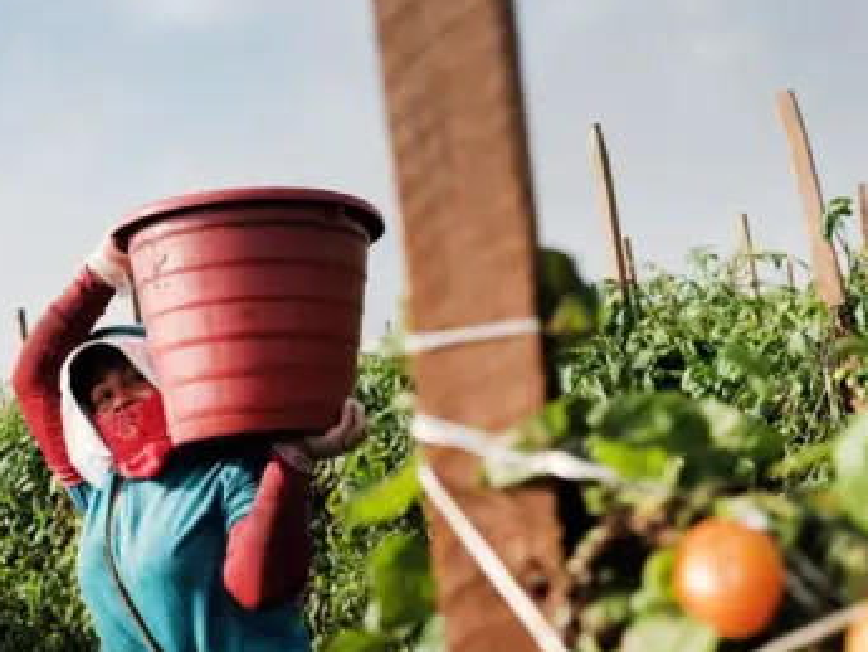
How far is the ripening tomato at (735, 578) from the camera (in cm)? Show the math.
Endpoints: (728, 517), (728, 639)
Real size: about 6.7 cm
Size in pixels = 639 - 517 = 122 px
Focal length: about 1220 px
Depth = focal length * real size / size in pixels = 1220 * 6.7 / 122 = 67.0 cm
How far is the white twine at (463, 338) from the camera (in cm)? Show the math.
Endpoints: (402, 345), (541, 325)
Real size: about 9.2 cm
Size in pixels = sqrt((541 - 402)^2 + (345 - 325)^2) = 140 px
Depth = focal length * real size / size in pixels = 1220 * 9.2 / 140 = 80.2 cm
